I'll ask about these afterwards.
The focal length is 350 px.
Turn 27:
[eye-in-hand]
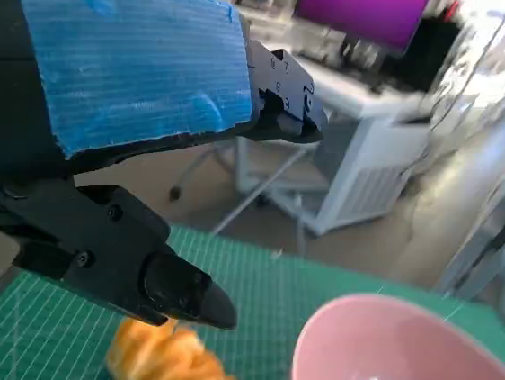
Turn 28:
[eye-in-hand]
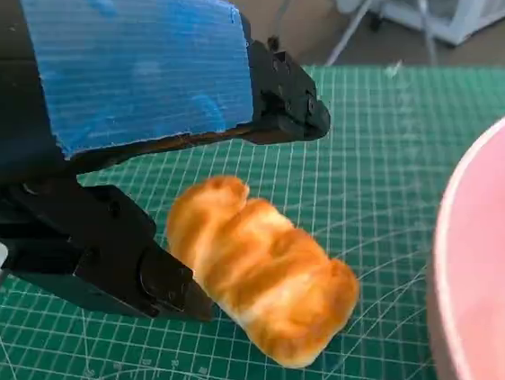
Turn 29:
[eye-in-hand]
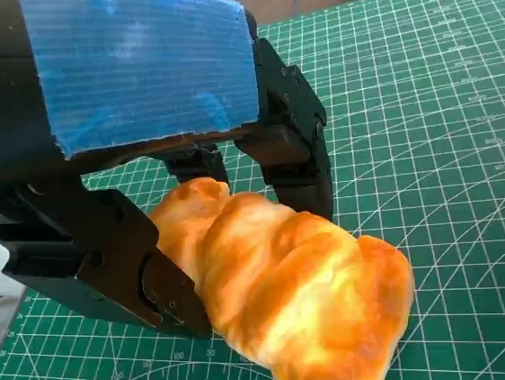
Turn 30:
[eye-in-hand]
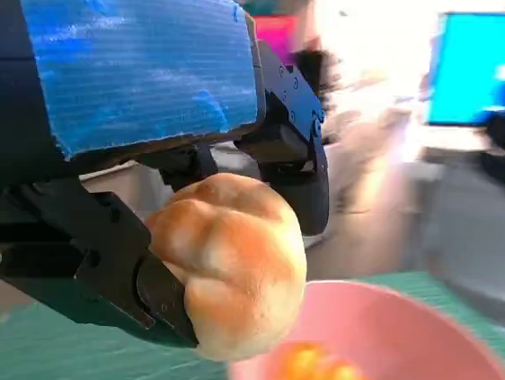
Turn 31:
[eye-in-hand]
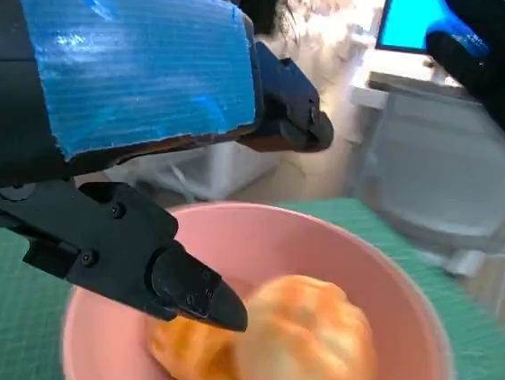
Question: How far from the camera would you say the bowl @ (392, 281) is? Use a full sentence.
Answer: The range from the camera to the bowl @ (392, 281) is 0.24m.

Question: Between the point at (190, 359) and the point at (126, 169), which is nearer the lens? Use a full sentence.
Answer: Weighing the point at (126, 169) against the point at (190, 359) for camera distance, the nearer is the point at (190, 359).

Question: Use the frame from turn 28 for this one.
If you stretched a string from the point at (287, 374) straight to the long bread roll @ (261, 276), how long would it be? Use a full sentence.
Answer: distance from the point at (287, 374) to the long bread roll @ (261, 276) is roughly 0.06m

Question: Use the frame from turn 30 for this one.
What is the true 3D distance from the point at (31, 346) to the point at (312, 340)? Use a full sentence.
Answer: Between the point at (31, 346) and the point at (312, 340), the distance is 0.29m.

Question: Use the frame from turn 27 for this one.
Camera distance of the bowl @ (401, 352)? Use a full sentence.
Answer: From where the picture was taken, the bowl @ (401, 352) is about 0.31m away.

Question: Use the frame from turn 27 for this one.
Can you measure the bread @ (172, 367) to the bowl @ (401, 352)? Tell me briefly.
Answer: Straight-line distance, the bread @ (172, 367) to the bowl @ (401, 352): 0.20m.

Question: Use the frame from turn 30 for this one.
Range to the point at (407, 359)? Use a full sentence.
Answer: The point at (407, 359) is at a depth of 0.31m.

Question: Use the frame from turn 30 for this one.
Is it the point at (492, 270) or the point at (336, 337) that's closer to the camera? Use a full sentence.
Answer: Out of the point at (492, 270) and the point at (336, 337), closest to the camera is the point at (336, 337).

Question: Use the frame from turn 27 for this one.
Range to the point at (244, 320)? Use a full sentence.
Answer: The distance from the camera to the point at (244, 320) is 0.36m.

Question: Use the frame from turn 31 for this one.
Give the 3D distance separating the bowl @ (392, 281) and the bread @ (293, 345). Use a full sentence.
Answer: The bowl @ (392, 281) and the bread @ (293, 345) are 0.10m apart.

